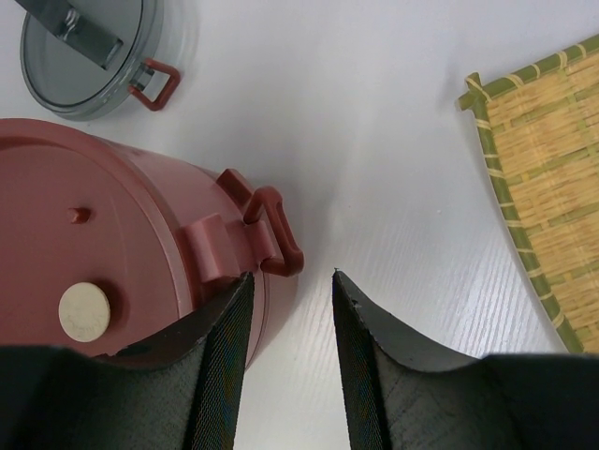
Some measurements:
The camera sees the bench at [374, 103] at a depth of 263 millimeters.
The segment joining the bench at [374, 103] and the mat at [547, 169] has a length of 121 millimeters.
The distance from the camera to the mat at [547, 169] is 232 millimeters.
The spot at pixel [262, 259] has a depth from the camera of 162 millimeters.
